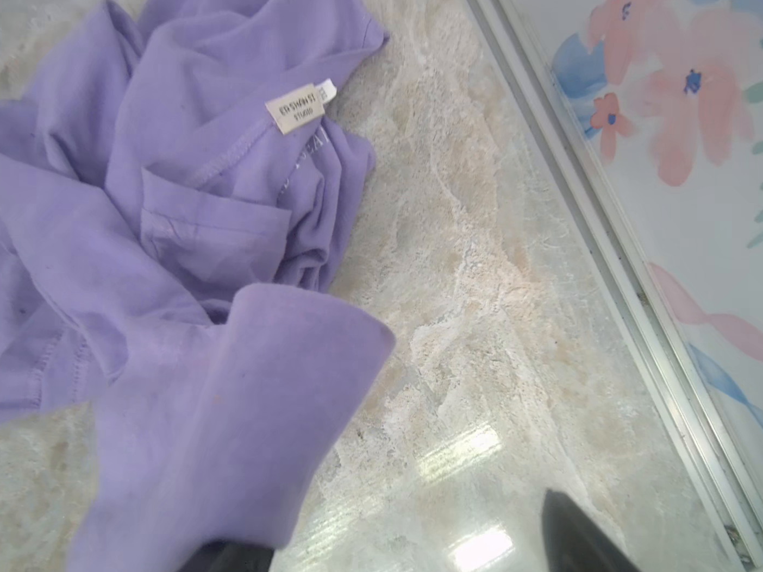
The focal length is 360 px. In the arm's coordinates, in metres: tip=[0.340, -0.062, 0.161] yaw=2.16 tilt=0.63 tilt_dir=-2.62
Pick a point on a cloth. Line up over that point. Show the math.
Cloth: pixel (111, 204)
Going straight down, the gripper lands at: (395, 422)
Gap right in the image ≈ -0.145 m
Gap up in the image ≈ 0.113 m
Image right, in the arm's axes = (cos(yaw), sin(yaw)) = (cos(2.16), sin(2.16)) = (-0.556, 0.831)
Image up, in the arm's axes = (-sin(yaw), cos(yaw)) = (-0.831, -0.556)
Move = gap right * image right + gap up * image up = -0.145 * (-0.556, 0.831) + 0.113 * (-0.831, -0.556) = (-0.013, -0.183) m
Target = tip + move = (0.340, -0.062) + (-0.013, -0.183) = (0.327, -0.245) m
Length of the move = sqrt((-0.013)^2 + (-0.183)^2) = 0.183 m
Lined up before moving (within 0.02 m)? 0.183 >= 0.02, so no
